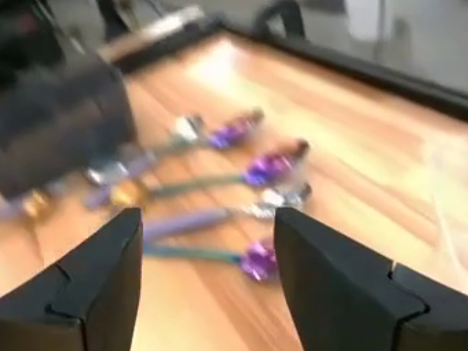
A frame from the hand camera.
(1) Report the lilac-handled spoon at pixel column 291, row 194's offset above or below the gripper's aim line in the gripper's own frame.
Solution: down 11.8 cm
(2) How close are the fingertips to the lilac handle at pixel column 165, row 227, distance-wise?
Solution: 30.2 cm
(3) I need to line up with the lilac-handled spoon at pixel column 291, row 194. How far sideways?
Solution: right 9.0 cm
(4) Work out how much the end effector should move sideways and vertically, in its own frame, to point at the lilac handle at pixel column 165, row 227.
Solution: left 1.9 cm and down 15.5 cm
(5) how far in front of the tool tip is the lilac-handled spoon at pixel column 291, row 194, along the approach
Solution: 25.1 cm
